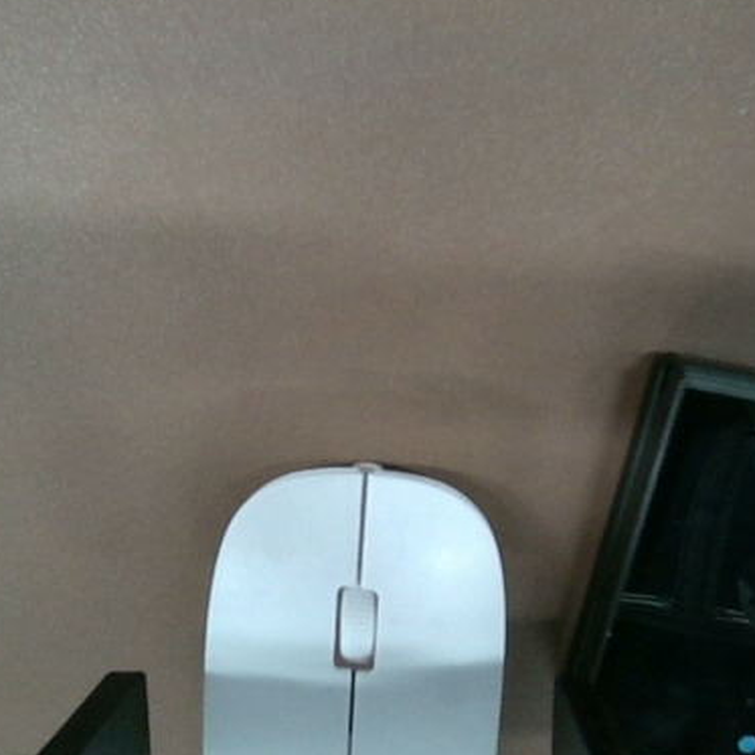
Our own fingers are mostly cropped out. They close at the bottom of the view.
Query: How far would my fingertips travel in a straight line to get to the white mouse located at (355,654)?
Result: 3 centimetres
